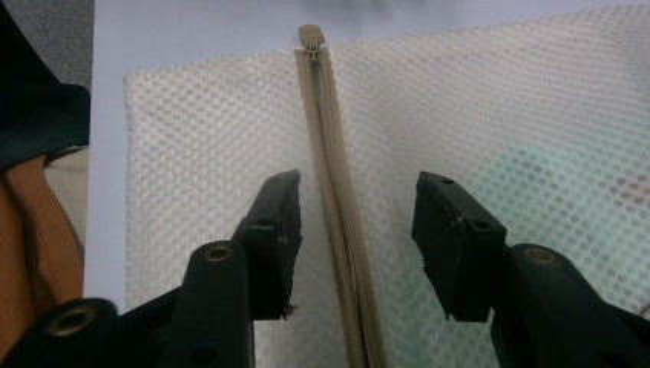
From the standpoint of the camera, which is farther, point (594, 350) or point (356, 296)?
point (356, 296)

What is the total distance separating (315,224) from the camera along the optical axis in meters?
0.125

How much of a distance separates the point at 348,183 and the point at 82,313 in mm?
97

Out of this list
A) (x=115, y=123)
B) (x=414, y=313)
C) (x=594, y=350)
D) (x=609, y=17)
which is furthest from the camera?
(x=609, y=17)

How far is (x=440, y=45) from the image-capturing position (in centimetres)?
16.1

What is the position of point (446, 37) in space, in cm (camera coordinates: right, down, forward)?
(6.0, -7.1, 16.2)

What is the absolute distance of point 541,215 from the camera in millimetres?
117

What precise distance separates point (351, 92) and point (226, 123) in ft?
0.187

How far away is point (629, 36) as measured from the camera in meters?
0.164

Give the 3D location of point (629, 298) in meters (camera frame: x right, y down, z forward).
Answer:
(0.089, 0.034, 0.097)

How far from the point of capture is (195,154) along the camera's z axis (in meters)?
0.139

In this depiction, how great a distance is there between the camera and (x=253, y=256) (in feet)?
0.237

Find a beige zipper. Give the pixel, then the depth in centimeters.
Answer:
(338,223), 12.7 centimeters

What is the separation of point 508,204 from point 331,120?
7.6 centimetres

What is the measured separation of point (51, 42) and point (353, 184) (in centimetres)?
109.3

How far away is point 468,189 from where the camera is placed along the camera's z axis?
12.5 centimetres

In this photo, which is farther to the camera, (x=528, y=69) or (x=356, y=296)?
(x=528, y=69)

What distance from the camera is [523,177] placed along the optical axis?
0.443 feet
